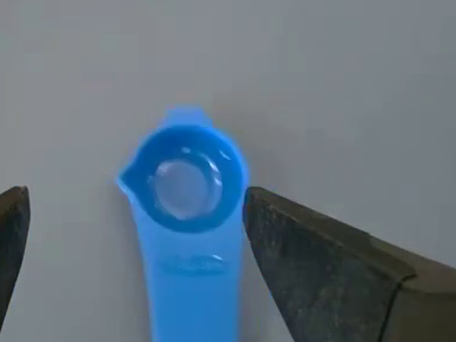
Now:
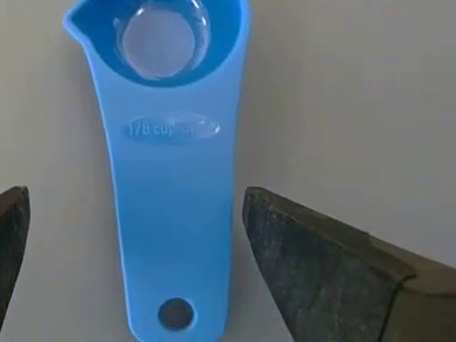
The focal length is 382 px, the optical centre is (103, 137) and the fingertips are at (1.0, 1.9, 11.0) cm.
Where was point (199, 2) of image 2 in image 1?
[213, 163]
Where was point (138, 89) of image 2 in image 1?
[170, 234]
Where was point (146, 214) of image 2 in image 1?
[177, 326]
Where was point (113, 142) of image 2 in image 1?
[151, 272]
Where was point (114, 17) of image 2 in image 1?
[149, 174]
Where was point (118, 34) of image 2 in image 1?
[152, 187]
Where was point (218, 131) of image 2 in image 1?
[228, 265]
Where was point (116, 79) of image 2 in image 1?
[155, 226]
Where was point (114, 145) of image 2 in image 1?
[152, 274]
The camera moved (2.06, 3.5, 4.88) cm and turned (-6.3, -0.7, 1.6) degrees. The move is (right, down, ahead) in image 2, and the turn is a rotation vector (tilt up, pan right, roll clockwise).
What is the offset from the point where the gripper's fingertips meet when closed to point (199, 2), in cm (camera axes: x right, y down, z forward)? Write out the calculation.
Same point in image 1: (213, 163)
Lens distortion: small
Corrected for the turn = (213, 163) rotated by (6.3, 0.7, -1.6) degrees = (218, 118)
Shift in y = 118 - 2 = 116 px
Pixels from centre = 118 - 137 = -19 px
Depth = (focal length * move down - pixels from centre * move ahead) / shift = (382 * 3.5 - (-19) * 4.88) / 116 = (1337 - (-92.72)) / 116 = 1429.72 / 116 = 12.3 cm
Right of the camera = (x - centre x) * depth / focal length = (199 - 103) * 12.3 / 382 = 3.1 cm
Down from the camera = (y - centre y) * depth / focal length = (2 - 137) * 12.3 / 382 = -4.3 cm
Offset = (right, down, depth) - fingertips = (3.1, -4.3, 12.3) - (1.0, 1.9, 11.0) = (2.1, -6.2, 1.3) cm
Between the fingers? no
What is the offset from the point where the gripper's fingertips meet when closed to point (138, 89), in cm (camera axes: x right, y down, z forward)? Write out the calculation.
Same point in image 1: (170, 234)
Lens distortion: small
Corrected for the turn = (170, 234) rotated by (6.3, 0.7, -1.6) degrees = (175, 189)
Shift in y = 189 - 89 = 100 px
Pixels from centre = 189 - 137 = 52 px
Depth = (focal length * move down - pixels from centre * move ahead) / shift = (382 * 3.5 - 52 * 4.88) / 100 = (1337 - 253.76) / 100 = 1083.24 / 100 = 10.8 cm
Right of the camera = (x - centre x) * depth / focal length = (138 - 103) * 10.8 / 382 = 1.0 cm
Down from the camera = (y - centre y) * depth / focal length = (89 - 137) * 10.8 / 382 = -1.4 cm
Offset = (right, down, depth) - fingertips = (1.0, -1.4, 10.8) - (1.0, 1.9, 11.0) = (0.0, -3.3, -0.2) cm
Between the fingers? no
